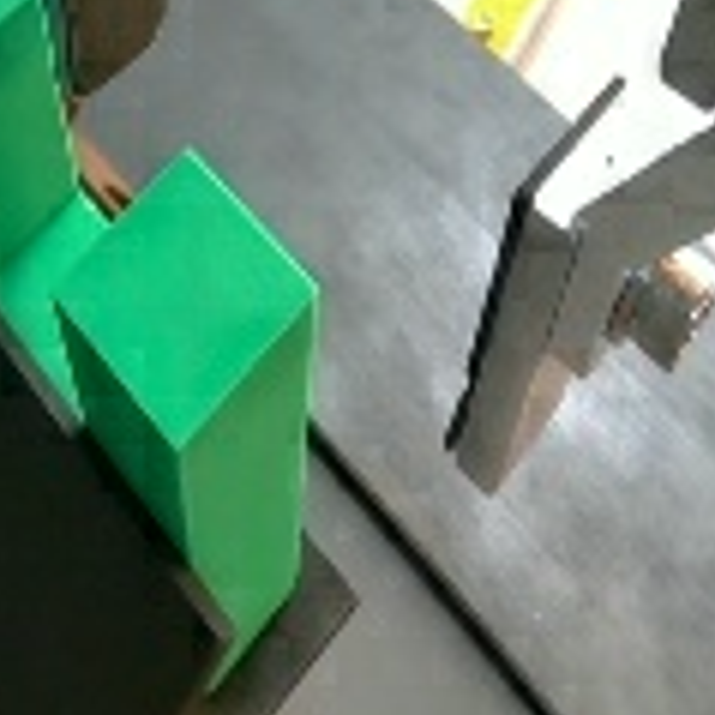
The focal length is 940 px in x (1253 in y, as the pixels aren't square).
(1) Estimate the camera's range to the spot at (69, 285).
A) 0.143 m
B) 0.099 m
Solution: A)
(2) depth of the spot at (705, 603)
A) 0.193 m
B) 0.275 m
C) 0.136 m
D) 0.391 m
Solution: D)
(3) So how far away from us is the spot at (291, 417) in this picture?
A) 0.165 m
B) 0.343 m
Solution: A)
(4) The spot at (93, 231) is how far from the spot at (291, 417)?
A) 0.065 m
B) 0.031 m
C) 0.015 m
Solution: A)
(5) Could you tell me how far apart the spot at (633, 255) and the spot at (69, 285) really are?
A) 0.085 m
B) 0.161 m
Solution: A)
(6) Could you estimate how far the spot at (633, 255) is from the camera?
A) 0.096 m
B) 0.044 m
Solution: A)
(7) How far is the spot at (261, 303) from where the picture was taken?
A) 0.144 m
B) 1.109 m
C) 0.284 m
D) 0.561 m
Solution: A)
